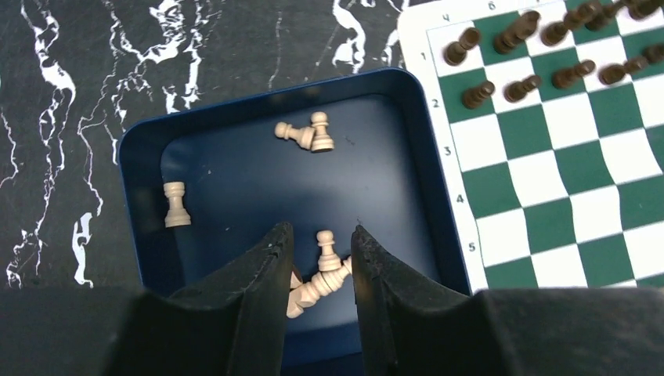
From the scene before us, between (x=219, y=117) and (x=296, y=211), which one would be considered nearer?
(x=219, y=117)

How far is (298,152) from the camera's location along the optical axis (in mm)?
250

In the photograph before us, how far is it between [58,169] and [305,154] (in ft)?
0.603

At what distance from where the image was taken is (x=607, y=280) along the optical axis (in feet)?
0.828

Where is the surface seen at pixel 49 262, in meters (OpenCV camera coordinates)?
(-0.203, 0.053, 0.246)

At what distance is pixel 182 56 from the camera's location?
25.3 centimetres

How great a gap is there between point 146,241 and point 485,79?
263 mm

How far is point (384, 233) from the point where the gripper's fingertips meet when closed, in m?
0.111

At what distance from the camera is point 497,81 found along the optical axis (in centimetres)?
25.6

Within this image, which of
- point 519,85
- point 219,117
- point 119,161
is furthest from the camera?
point 519,85

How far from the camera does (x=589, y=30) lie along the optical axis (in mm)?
259

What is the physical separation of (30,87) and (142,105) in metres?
0.084

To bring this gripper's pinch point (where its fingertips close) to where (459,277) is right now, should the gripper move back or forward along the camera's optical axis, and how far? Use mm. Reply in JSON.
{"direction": "forward", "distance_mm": 56}

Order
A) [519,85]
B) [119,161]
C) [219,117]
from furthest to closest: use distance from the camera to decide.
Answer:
1. [519,85]
2. [219,117]
3. [119,161]

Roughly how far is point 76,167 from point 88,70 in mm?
73

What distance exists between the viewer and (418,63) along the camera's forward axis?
25.5 centimetres

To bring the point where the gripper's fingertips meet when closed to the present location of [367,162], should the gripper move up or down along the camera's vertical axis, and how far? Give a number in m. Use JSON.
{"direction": "up", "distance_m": 0.039}

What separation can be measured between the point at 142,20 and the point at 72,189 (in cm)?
13.7

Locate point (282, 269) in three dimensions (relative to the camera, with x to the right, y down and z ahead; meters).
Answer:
(-0.014, 0.026, 0.112)

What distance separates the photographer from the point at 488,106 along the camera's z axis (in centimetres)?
25.5

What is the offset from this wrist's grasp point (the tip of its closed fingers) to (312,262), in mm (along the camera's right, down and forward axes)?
(-7, 35, 99)

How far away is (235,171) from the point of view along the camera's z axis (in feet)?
0.818

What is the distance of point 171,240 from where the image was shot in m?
0.238

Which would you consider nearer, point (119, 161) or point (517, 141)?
point (119, 161)

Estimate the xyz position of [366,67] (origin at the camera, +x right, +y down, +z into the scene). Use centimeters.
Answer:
(3.1, -9.3, 25.6)

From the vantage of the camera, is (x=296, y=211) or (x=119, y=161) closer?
(x=119, y=161)

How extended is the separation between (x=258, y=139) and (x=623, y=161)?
277 mm
